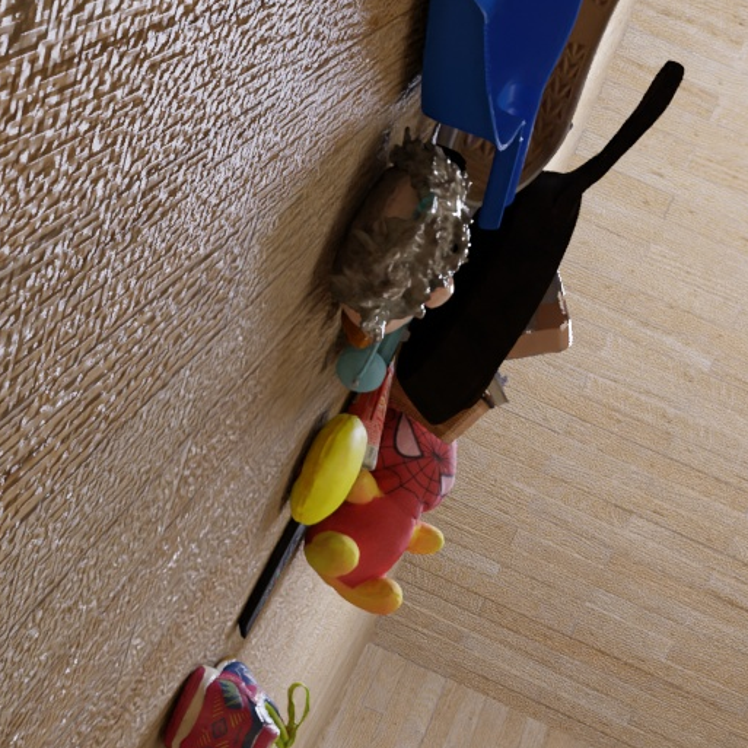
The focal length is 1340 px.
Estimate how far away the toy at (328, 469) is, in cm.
105.4
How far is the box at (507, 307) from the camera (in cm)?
123.3
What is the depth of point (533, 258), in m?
1.008
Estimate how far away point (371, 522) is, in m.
1.245
